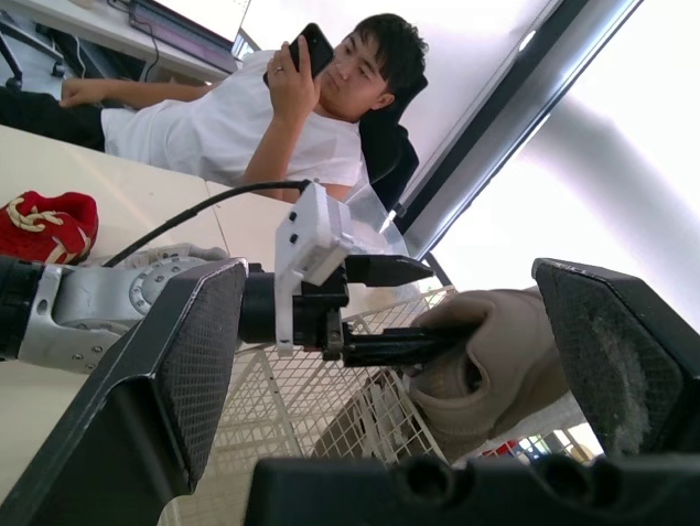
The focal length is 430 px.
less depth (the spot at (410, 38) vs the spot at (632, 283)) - The spot at (632, 283)
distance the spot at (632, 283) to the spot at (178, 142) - 96 cm
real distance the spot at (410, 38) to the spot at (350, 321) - 79 cm
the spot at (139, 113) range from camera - 91 cm
